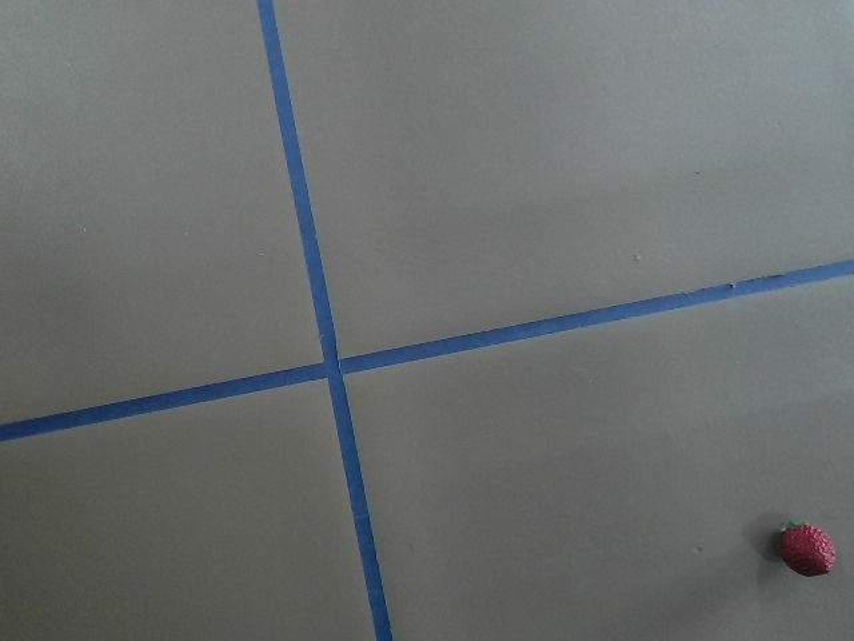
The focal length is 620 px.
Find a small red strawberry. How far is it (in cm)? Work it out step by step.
Location: (807, 550)
Endpoints: (807, 525), (807, 576)
Apparent span = 576 − 525 = 51 px
True span ≈ 3.0 cm
Distance from the camera = focal length × true span / apparent span = 620 × 3.0 / 51 = 36.5 cm
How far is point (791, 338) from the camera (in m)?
0.41
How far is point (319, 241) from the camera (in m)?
0.39
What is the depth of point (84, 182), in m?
0.38
